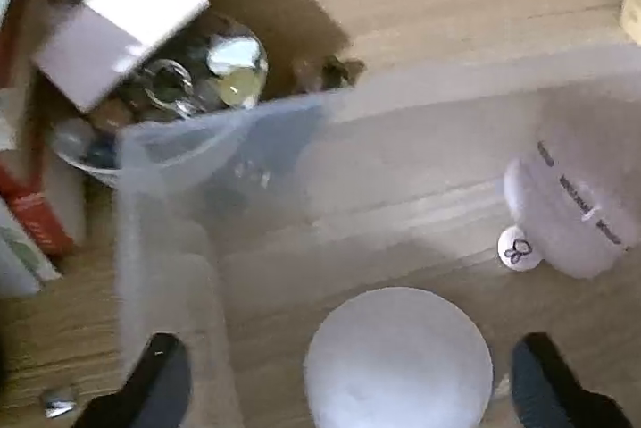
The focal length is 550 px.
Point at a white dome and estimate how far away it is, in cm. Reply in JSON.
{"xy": [397, 379], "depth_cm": 17.0}
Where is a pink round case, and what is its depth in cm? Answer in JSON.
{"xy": [576, 205], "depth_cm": 18.7}
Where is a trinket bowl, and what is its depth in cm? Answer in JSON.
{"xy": [182, 88], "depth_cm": 21.5}
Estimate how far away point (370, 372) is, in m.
0.171
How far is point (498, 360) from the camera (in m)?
0.208
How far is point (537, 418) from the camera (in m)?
0.097
